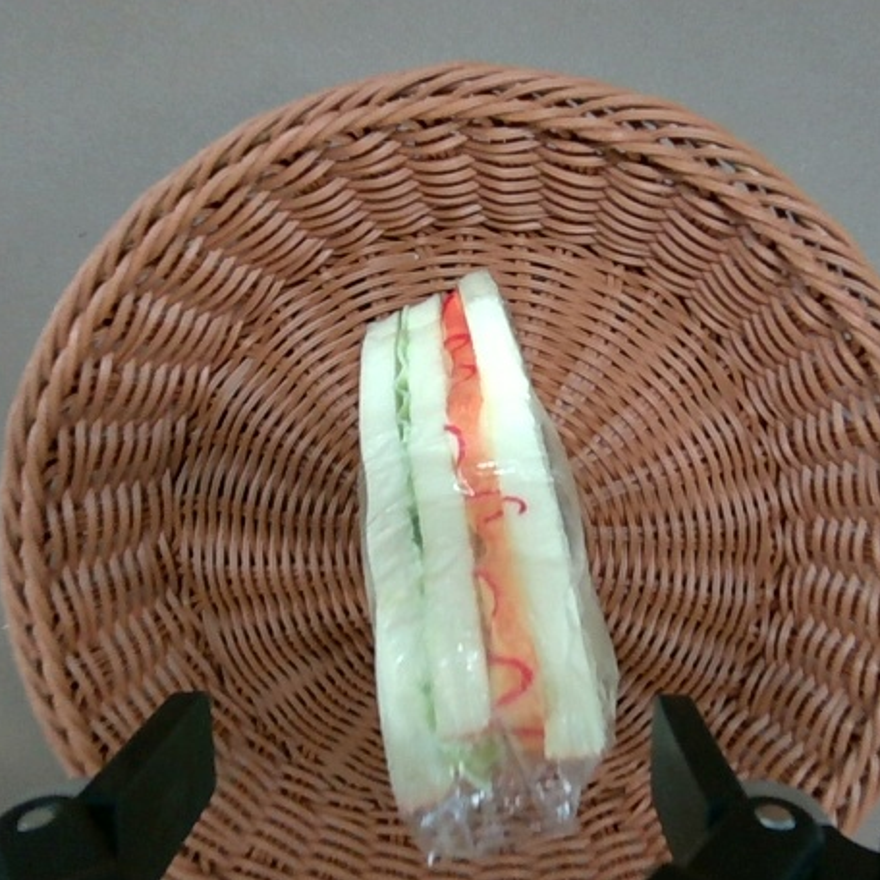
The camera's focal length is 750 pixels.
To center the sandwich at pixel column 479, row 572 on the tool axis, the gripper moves 0.9 cm right and 2.6 cm up.
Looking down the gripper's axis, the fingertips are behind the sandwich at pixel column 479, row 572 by 1.4 cm.
